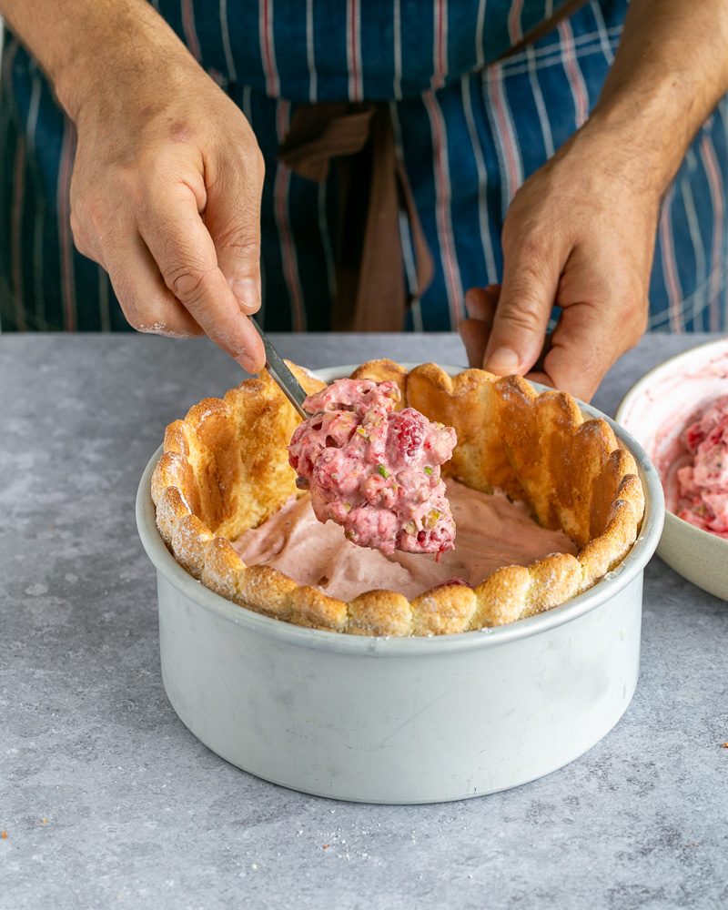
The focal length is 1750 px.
Prompt: Seen from the camera, which is farther off, the spot at pixel x=219, y=197 or the brown apron strap @ x=362, y=208?
Response: brown apron strap @ x=362, y=208

Prompt: How far is the round cake pan @ x=402, y=683 from the brown apron strap @ x=362, y=208 (millimetres)? Digits only.
Response: 433

Prompt: Estimate depth: the metal spoon. In millimetres, please. Digits only.
Response: 712

